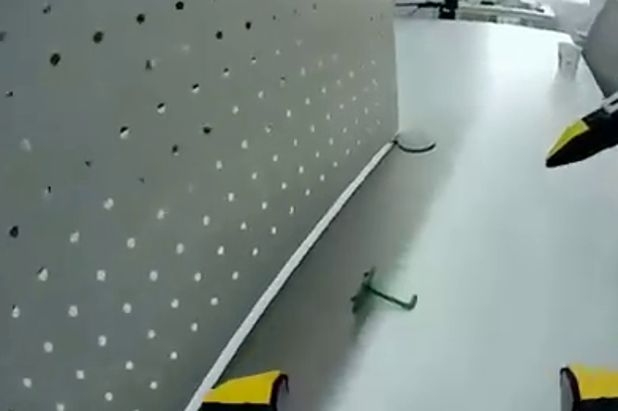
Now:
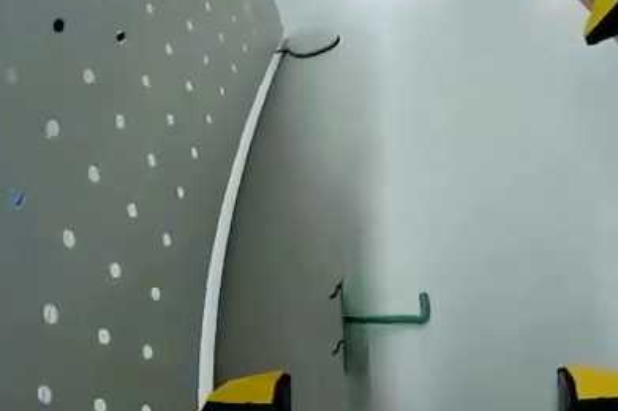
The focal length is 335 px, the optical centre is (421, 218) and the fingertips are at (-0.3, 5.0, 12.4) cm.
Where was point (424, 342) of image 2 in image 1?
[405, 319]
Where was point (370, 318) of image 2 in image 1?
[380, 293]
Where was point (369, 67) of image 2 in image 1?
[447, 169]
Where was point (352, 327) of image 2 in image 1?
[367, 297]
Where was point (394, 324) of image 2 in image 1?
[391, 302]
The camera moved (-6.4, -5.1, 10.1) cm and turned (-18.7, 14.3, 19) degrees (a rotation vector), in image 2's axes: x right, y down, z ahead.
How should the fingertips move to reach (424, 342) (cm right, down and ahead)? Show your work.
Match in image 1: (405, 319)
Lens distortion: small
Corrected for the turn = (405, 319) rotated by (18.7, -14.3, -19) degrees = (338, 223)
Parallax in y = 223 − 342 = -119 px
Pixels from centre = 223 − 218 = 5 px
Depth = (focal length × move down − pixels from centre × move ahead) / parallax = (335 × (-5.1) − 5 × 10.1) / (-119) = (-1708.5 − 50.5) / (-119) = -1759 / (-119) = 14.8 cm
Right of the camera ≈ 0.1 cm
Down from the camera ≈ 5.7 cm
Offset = (right, down, depth) − fingertips = (0.1, 5.7, 14.8) − (-0.3, 5.0, 12.4) = (0.4, 0.7, 2.4) cm
Would closing now pinch that exact spot? no
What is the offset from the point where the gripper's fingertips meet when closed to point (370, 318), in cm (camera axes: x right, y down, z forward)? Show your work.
Match in image 1: (380, 293)
Lens distortion: small
Corrected for the turn = (380, 293) rotated by (18.7, -14.3, -19) degrees = (304, 209)
Parallax in y = 209 − 318 = -109 px
Pixels from centre = 209 − 218 = -9 px
Depth = (focal length × move down − pixels from centre × move ahead) / parallax = (335 × (-5.1) − (-9) × 10.1) / (-109) = (-1708.5 − (-90.9)) / (-109) = -1617.6 / (-109) = 14.8 cm
Right of the camera ≈ -2.4 cm
Down from the camera ≈ 4.6 cm
Offset = (right, down, depth) − fingertips = (-2.4, 4.6, 14.8) − (-0.3, 5.0, 12.4) = (-2.1, -0.4, 2.4) cm
Would closing now pinch that exact spot? no
